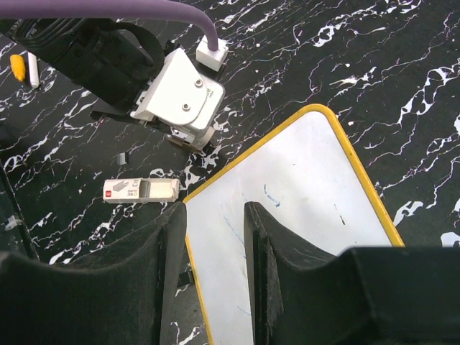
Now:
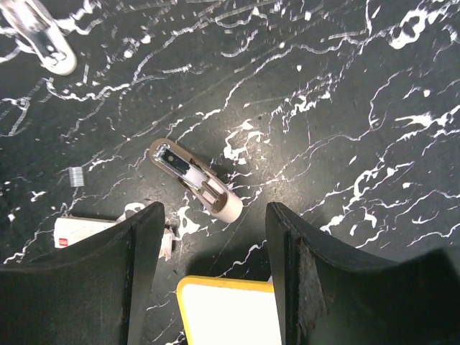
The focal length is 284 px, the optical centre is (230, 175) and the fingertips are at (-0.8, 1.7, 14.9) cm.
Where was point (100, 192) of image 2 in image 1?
[135, 165]
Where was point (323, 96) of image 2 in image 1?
[275, 82]
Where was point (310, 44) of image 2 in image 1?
[262, 58]
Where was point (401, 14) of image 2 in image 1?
[317, 30]
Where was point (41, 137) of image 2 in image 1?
[104, 140]
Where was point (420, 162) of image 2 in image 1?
[356, 106]
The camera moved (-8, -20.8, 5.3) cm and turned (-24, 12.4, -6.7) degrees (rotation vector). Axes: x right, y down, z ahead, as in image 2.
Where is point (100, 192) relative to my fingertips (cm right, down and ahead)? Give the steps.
Same point in image 1: (135, 165)
Lens distortion: small
With the camera's turn undone = (135, 165) rotated by (24, -12.4, 6.7) degrees = (51, 8)
Shift in y = 8 - 192 = -184 px
Pixels from centre = 8 - 175 = -167 px
Depth = (focal length · move down - pixels from centre · move ahead) / shift = (284 · (-20.8) - (-167) · 5.3) / (-184) = (-5907.2 - (-885.1)) / (-184) = -5022.1 / (-184) = 27.3 cm
Right of the camera = (x - centre x) · depth / focal length = (100 - 230) · 27.3 / 284 = -12.5 cm
Down from the camera = (y - centre y) · depth / focal length = (192 - 175) · 27.3 / 284 = 1.6 cm
Offset = (right, down, depth) - fingertips = (-12.5, 1.6, 27.3) - (-0.8, 1.7, 14.9) = (-11.7, -0.1, 12.4) cm
If I closed now, would that point be between the fingertips? no
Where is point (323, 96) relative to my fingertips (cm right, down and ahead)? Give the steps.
Same point in image 1: (275, 82)
Lens distortion: small
With the camera's turn undone = (275, 82) rotated by (24, -12.4, 6.7) degrees = (237, -74)
Shift in y = -74 - 96 = -170 px
Pixels from centre = -74 - 175 = -249 px
Depth = (focal length · move down - pixels from centre · move ahead) / shift = (284 · (-20.8) - (-249) · 5.3) / (-170) = (-5907.2 - (-1319.7)) / (-170) = -4587.5 / (-170) = 27.0 cm
Right of the camera = (x - centre x) · depth / focal length = (323 - 230) · 27.0 / 284 = 8.8 cm
Down from the camera = (y - centre y) · depth / focal length = (96 - 175) · 27.0 / 284 = -7.5 cm
Offset = (right, down, depth) - fingertips = (8.8, -7.5, 27.0) - (-0.8, 1.7, 14.9) = (9.6, -9.2, 12.1) cm
If I closed now, would that point be between the fingertips? no
